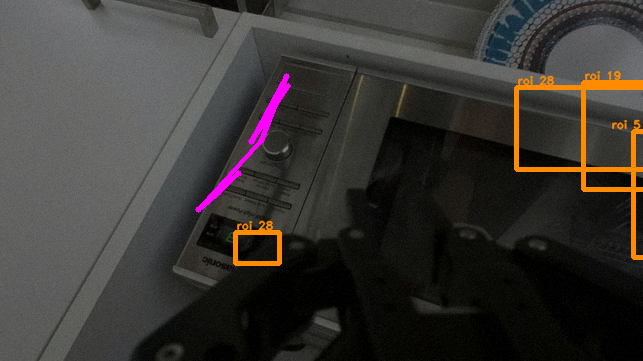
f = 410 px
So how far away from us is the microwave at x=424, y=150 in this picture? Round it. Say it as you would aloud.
seventeen inches
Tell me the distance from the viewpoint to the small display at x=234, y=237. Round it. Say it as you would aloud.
fourteen inches
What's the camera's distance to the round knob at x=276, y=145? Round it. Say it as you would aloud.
fifteen inches
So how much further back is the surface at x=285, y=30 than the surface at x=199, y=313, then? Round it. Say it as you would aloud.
fourteen inches
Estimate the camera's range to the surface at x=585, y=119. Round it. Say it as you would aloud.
seventeen inches
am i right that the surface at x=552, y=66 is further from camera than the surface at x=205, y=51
yes
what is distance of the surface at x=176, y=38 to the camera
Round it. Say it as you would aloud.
eighteen inches
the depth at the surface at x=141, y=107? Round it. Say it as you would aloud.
seventeen inches
